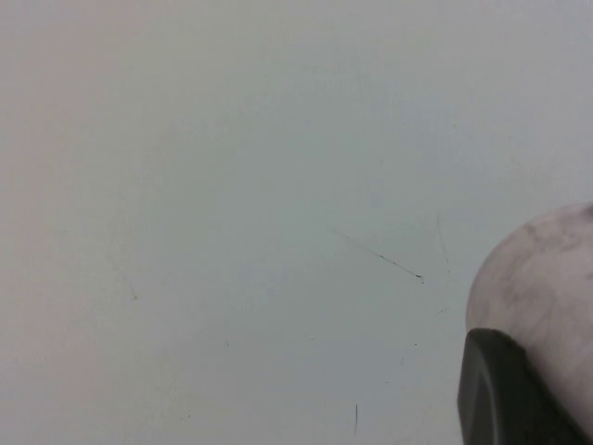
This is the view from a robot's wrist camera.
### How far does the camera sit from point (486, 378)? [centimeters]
9.8 cm

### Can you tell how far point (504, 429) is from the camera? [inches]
3.1 in

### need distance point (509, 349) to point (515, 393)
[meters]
0.016 m

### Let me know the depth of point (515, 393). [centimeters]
8.8 cm

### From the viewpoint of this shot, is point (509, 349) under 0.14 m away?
yes

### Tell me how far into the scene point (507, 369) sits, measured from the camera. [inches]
3.7 in

